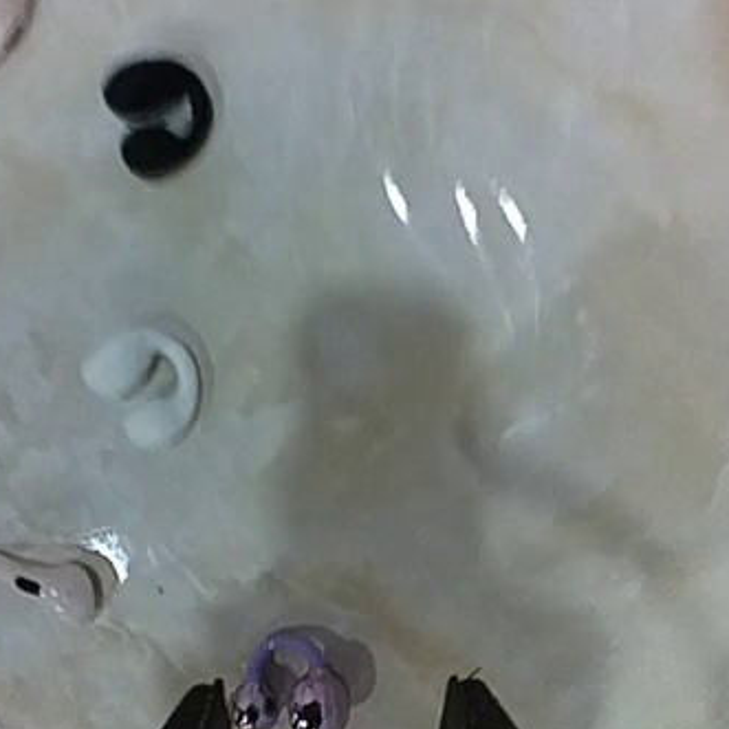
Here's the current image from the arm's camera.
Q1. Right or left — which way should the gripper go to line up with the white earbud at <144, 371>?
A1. left

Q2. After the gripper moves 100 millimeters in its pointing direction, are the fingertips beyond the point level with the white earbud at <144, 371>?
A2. yes

